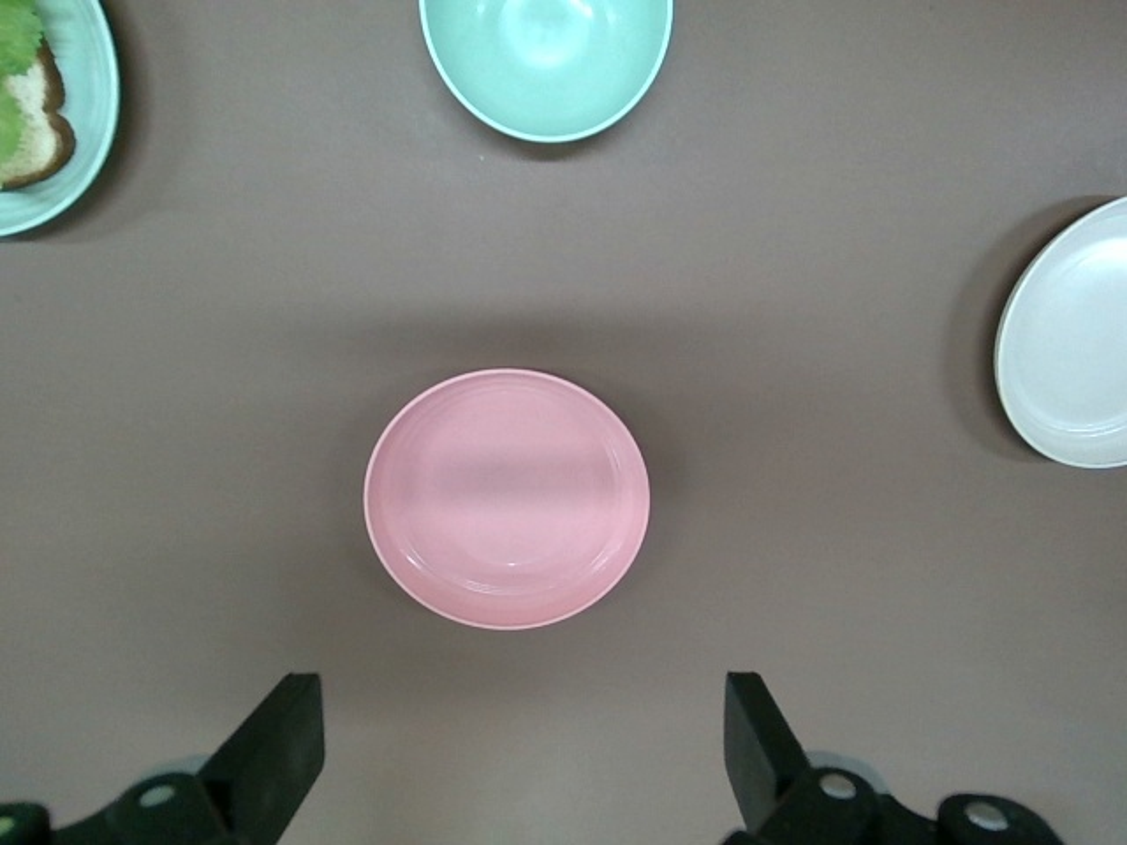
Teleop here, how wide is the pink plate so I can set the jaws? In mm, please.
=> approx. 198 millimetres
